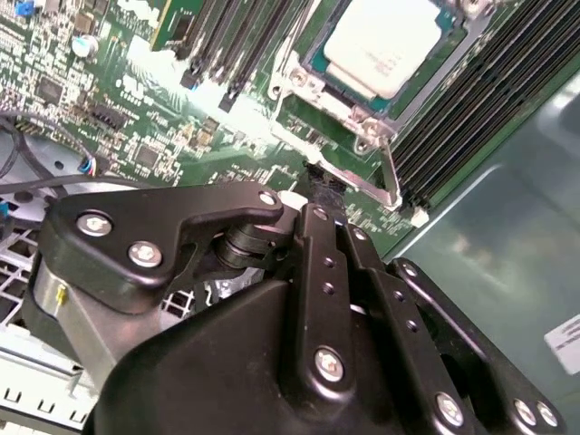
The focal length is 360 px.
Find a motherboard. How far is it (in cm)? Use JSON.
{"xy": [184, 92], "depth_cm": 18.9}
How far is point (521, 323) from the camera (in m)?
0.143
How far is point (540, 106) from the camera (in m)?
0.186
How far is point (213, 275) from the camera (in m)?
0.104
